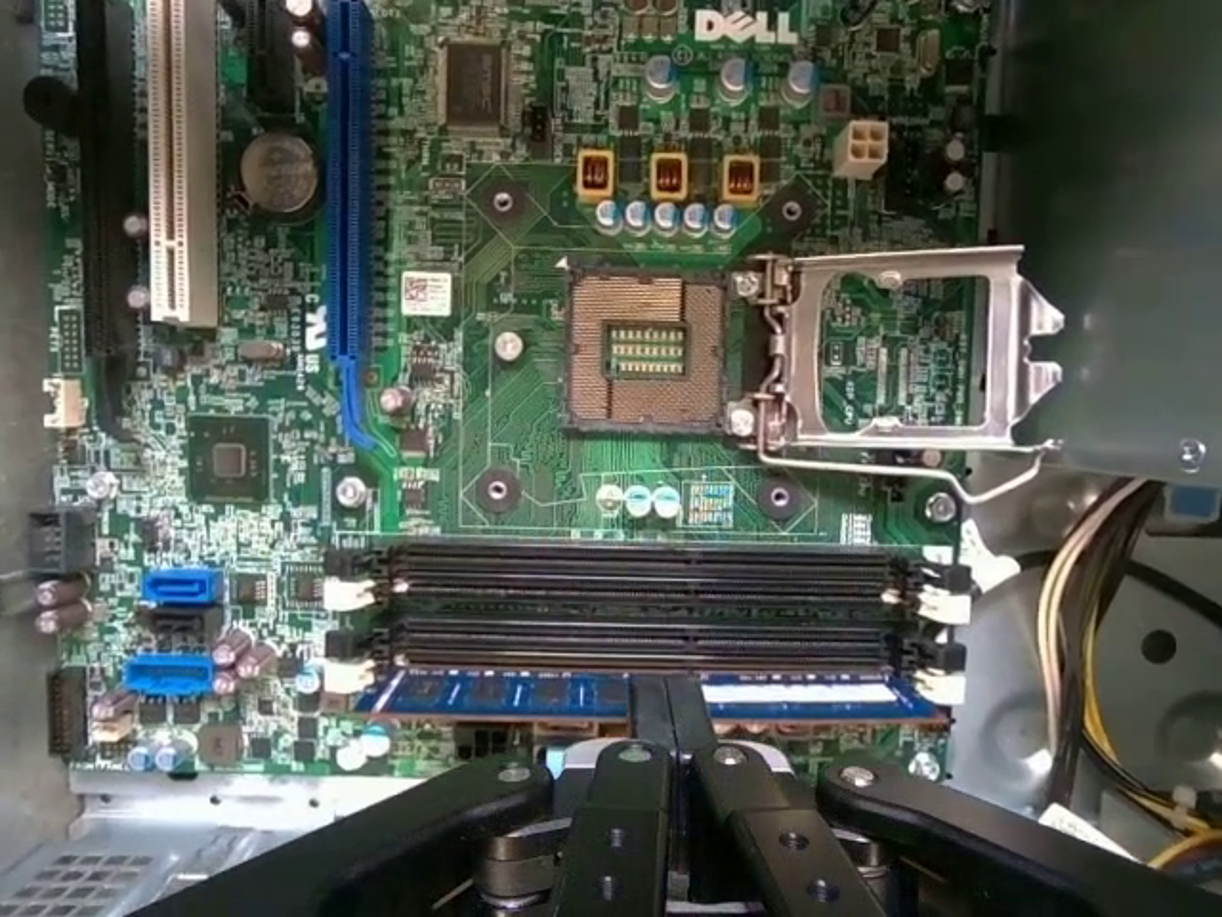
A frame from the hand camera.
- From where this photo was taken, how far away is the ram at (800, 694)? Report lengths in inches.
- It's roughly 7.1 in from the lens.
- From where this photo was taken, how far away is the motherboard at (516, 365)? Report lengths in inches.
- It's roughly 7.8 in from the lens.
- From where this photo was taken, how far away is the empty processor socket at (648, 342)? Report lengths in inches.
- It's roughly 7.7 in from the lens.
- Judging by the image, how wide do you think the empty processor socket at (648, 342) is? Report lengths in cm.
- About 3.9 cm, judging by the image.
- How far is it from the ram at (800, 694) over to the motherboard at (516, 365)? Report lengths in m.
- About 0.109 m, straight-line.
